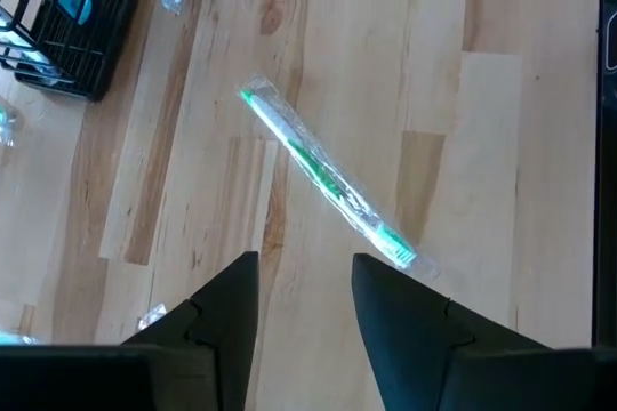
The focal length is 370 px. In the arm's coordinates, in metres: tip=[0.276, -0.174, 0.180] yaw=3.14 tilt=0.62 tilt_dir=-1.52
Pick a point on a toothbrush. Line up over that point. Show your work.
Toothbrush: at (278, 114)
Where the gripper would land: (293, 295)
Offset right in the picture ≈ -0.009 m
Offset up in the picture ≈ 0.139 m
Picture right, in the arm's axes = (cos(yaw), sin(yaw)) = (cos(3.14), sin(3.14)) = (-1.000, 0.002)
Picture up, in the arm's axes = (-sin(yaw), cos(yaw)) = (-0.002, -1.000)
Move = offset right * picture right + offset up * picture up = -0.009 * (-1.000, 0.002) + 0.139 * (-0.002, -1.000) = (0.009, -0.139) m
Target = tip + move = (0.276, -0.174) + (0.009, -0.139) = (0.285, -0.313) m
Length of the move = sqrt(0.009^2 + (-0.139)^2) = 0.139 m
Lined up already (within 0.02 m)? 0.139 >= 0.02, so no
